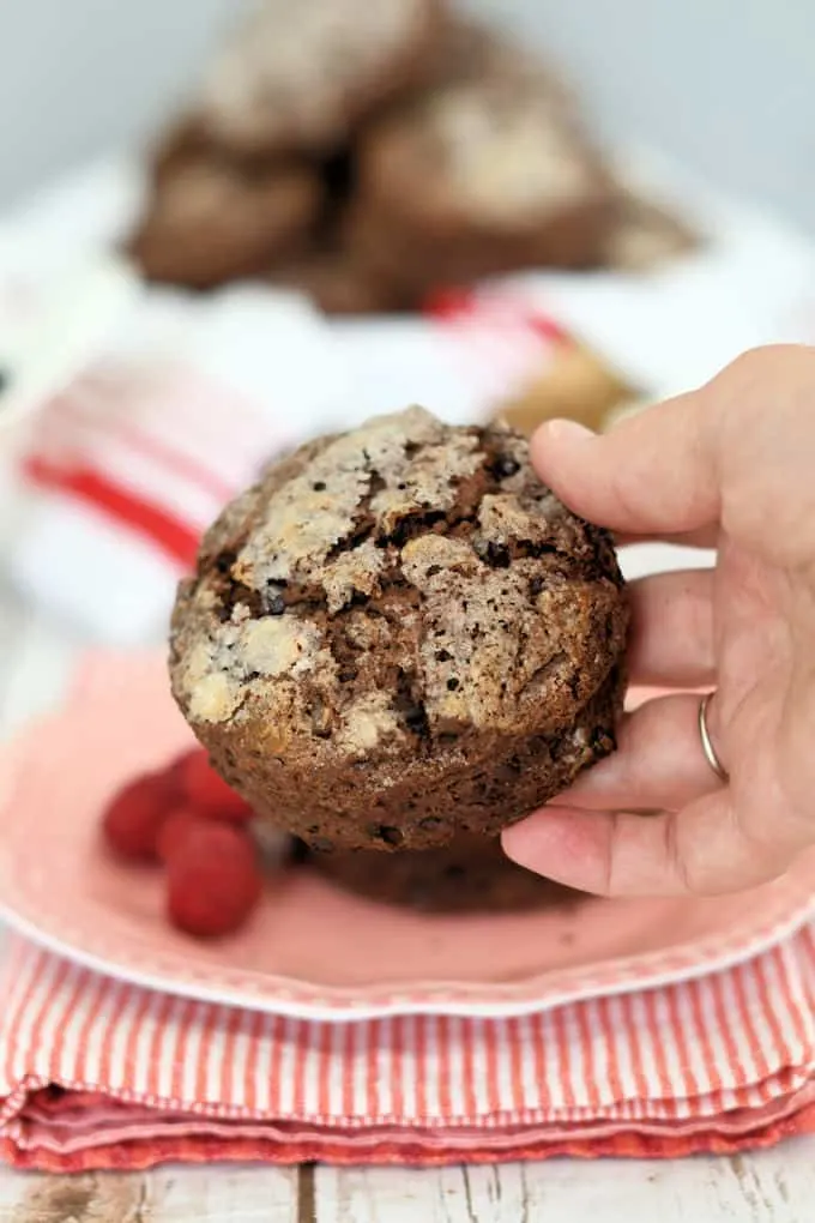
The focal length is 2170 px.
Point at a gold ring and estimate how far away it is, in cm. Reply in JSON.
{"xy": [708, 740], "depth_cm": 41.1}
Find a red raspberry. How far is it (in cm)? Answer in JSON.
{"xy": [212, 879], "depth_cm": 42.7}
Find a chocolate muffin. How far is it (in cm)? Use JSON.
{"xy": [402, 638], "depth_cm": 38.9}
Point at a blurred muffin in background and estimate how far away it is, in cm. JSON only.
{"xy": [222, 211], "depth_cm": 70.3}
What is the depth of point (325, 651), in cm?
38.9
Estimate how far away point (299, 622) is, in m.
0.39
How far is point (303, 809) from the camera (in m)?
0.40
